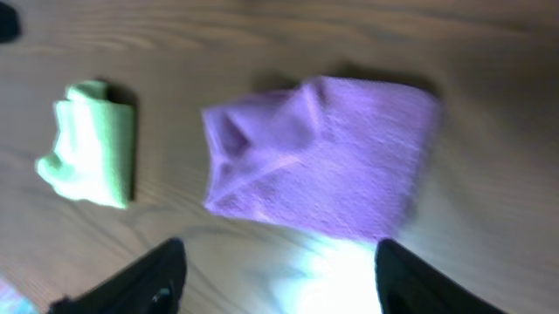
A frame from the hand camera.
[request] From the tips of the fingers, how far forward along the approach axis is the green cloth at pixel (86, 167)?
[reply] ~10 inches
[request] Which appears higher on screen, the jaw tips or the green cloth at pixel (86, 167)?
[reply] The green cloth at pixel (86, 167)
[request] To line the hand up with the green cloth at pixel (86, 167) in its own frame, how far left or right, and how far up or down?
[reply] 10 inches left and 4 inches down
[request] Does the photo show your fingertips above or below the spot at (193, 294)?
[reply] Above
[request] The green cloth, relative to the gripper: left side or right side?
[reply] Left
